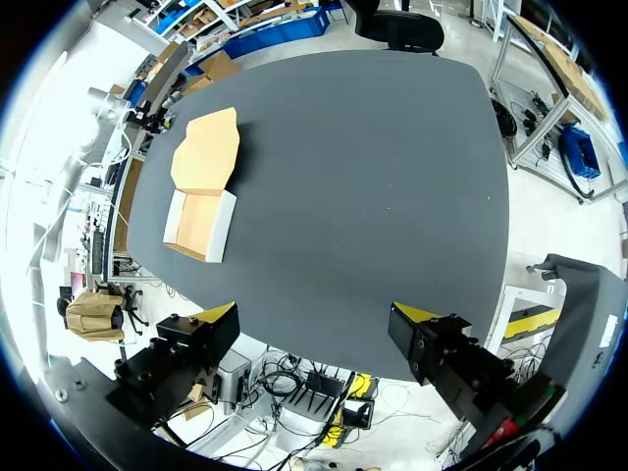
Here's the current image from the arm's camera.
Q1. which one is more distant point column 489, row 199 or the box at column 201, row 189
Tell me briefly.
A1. I'd go with the box at column 201, row 189.

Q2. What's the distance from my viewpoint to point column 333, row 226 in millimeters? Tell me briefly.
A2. I'd estimate 324 millimeters.

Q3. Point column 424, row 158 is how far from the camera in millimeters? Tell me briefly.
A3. Approximately 286 millimeters.

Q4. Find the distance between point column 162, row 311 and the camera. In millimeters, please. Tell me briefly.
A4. The camera is 1571 millimeters from point column 162, row 311.

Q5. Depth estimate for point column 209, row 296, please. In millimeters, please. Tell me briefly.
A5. Its depth is about 394 millimeters.

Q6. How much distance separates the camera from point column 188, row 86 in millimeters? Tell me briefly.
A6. The depth is 1309 millimeters.

